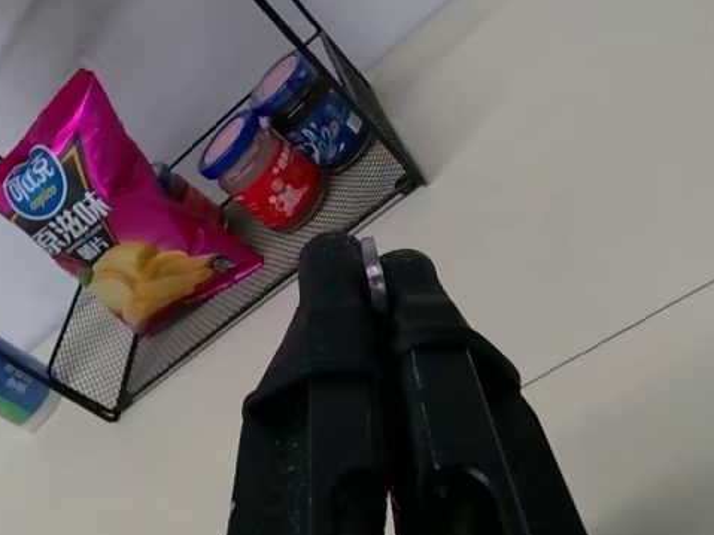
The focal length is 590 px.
Operator: Taking the spot at (543, 389) as the reference, how far behind it is the spot at (190, 321) in depth?
Robot: 22.0 centimetres.
Operator: Any idea how far the spot at (119, 373) is from the spot at (543, 389)?
Robot: 37.1 centimetres.
Operator: Can you tell how far the spot at (351, 201) is from the camera?
Robot: 40.7 centimetres.
